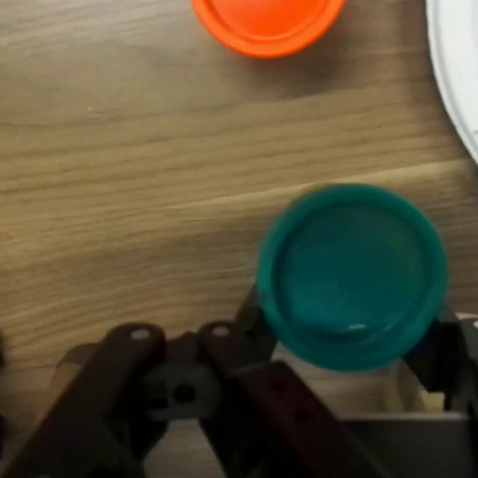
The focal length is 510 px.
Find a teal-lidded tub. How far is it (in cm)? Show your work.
Location: (353, 274)
Edge pixels: (257, 277), (447, 277)
Size in the image = 447 - 257 = 190 px
Physical size ≈ 5.0 cm
Depth = focal length · physical size / size in the image = 510 · 5.0 / 190 = 13.4 cm
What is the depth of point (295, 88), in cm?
21.7
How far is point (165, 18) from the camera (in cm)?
21.4
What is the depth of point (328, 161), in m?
0.226
